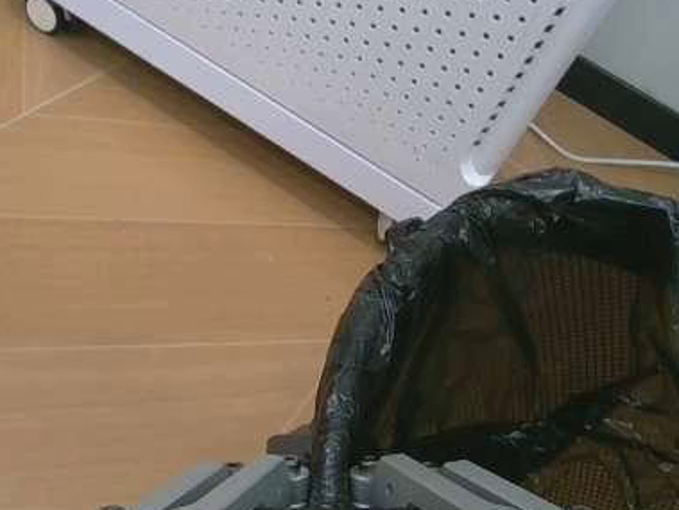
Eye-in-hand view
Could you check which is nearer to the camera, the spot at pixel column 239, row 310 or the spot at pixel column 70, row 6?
spot at pixel column 239, row 310
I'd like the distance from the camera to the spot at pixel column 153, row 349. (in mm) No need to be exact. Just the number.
577
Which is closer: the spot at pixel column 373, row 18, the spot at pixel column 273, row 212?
spot at pixel column 373, row 18
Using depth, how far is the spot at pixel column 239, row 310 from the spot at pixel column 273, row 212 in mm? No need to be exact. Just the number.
137
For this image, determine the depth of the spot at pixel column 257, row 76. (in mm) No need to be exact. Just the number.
675
